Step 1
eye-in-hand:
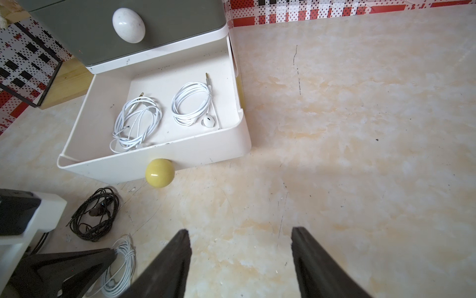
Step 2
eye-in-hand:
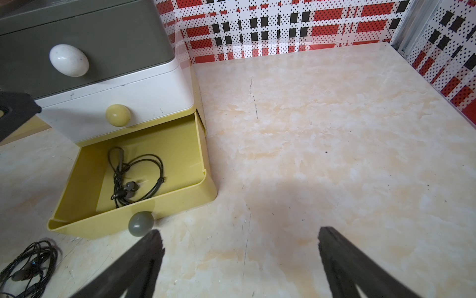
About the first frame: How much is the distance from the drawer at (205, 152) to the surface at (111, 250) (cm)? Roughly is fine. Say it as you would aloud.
twenty-one centimetres
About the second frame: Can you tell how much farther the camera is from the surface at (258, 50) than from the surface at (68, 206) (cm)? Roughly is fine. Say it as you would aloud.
thirty centimetres
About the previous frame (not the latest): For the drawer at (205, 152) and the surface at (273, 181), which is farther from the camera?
the surface at (273, 181)
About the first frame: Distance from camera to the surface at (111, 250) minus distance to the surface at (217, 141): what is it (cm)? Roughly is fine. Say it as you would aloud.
seven centimetres
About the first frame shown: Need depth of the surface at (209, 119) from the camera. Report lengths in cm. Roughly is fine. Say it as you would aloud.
twenty-two centimetres
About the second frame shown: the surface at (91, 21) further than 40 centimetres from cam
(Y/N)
N
